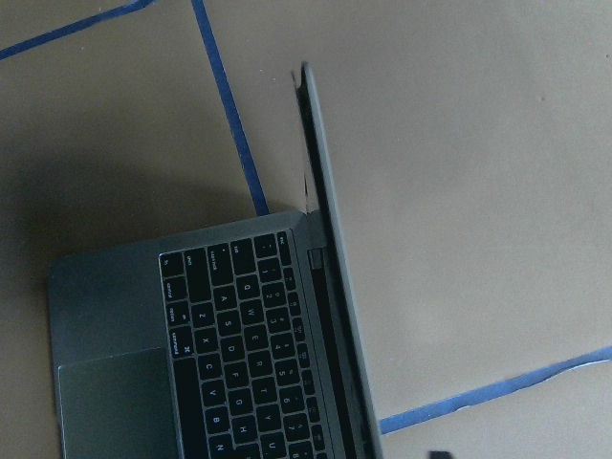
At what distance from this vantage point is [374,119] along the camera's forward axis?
364 mm

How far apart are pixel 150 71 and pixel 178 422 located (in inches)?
11.43

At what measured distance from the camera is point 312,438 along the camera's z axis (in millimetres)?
317

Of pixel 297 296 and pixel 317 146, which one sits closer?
pixel 317 146

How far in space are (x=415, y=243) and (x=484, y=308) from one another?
2.71 inches

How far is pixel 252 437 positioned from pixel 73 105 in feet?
1.034

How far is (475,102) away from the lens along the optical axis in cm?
35.9

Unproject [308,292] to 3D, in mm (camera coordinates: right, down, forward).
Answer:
(1, 45, 336)

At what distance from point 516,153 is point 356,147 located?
0.411ft

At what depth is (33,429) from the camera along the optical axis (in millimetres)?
341

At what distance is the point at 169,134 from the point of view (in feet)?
1.236

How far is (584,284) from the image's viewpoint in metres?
0.326

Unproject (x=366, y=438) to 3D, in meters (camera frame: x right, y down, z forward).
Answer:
(0.017, 0.059, 0.127)

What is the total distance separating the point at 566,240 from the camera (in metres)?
0.333

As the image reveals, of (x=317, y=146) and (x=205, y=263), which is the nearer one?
(x=317, y=146)

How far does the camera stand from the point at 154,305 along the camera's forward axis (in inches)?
13.65

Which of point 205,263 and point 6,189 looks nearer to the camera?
point 205,263

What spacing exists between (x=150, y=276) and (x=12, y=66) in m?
0.240

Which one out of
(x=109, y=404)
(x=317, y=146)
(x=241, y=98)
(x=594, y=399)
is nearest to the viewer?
(x=317, y=146)

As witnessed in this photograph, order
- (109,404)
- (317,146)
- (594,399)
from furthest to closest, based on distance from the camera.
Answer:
(109,404) → (594,399) → (317,146)

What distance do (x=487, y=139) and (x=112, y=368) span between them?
0.343 meters

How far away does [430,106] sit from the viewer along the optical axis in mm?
362

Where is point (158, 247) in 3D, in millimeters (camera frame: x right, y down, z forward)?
(-118, 12, 356)
